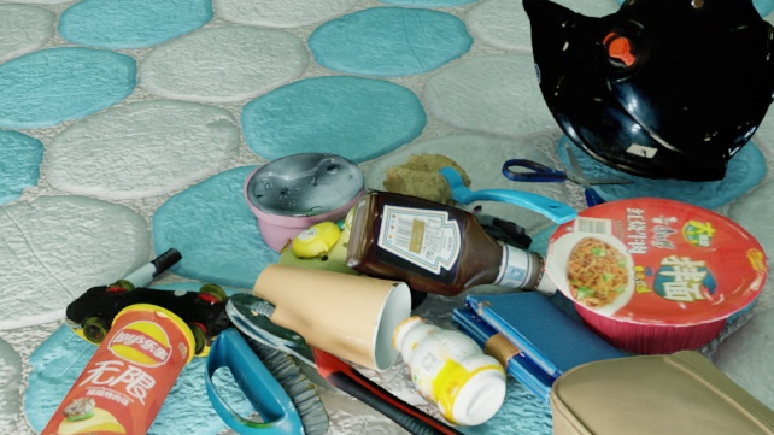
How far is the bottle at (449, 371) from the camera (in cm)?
89.9
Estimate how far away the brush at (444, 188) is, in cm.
109.3
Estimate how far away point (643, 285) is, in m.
0.950
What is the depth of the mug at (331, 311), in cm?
94.7
